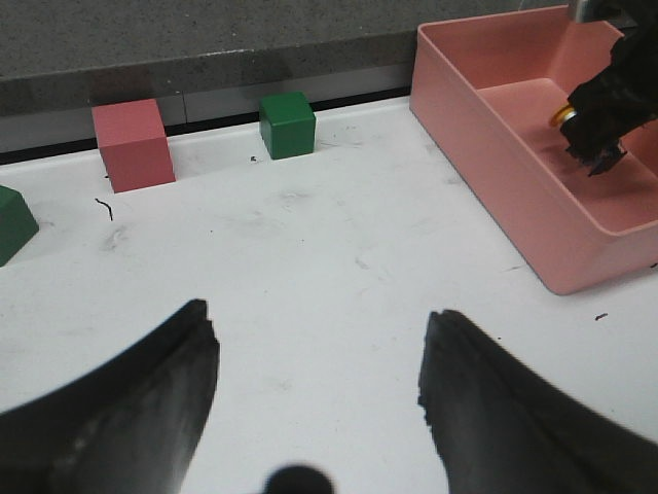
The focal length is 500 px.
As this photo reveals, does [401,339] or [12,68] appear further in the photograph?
[12,68]

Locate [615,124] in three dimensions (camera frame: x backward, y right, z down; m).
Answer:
(-0.465, 0.261, -0.091)

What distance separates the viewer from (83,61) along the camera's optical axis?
475mm

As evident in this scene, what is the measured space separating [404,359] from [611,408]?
0.163 metres

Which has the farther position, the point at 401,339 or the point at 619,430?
the point at 401,339

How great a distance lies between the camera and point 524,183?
0.450 metres

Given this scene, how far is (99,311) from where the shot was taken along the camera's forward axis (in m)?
0.414

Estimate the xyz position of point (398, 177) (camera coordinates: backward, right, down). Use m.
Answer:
(-0.544, 0.074, -0.050)

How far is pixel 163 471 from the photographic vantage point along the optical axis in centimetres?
8.7

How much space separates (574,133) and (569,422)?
0.498m

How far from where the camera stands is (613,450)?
6.8 centimetres

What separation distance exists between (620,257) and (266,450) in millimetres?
325

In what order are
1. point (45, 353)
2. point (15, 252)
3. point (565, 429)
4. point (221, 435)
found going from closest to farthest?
point (565, 429), point (221, 435), point (45, 353), point (15, 252)

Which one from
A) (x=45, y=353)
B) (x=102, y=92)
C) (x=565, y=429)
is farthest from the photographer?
(x=102, y=92)

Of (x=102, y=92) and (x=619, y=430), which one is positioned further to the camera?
(x=102, y=92)

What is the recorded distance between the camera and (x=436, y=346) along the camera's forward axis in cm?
11.1

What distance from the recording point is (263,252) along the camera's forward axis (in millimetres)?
467

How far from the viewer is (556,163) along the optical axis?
57.4 cm

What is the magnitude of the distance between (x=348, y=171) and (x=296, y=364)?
0.749 ft

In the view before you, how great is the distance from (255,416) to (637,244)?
1.093 ft

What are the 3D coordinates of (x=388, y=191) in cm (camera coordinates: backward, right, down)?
(-53.0, 6.1, -3.4)

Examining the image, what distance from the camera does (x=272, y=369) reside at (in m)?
0.394

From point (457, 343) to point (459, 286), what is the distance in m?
0.370
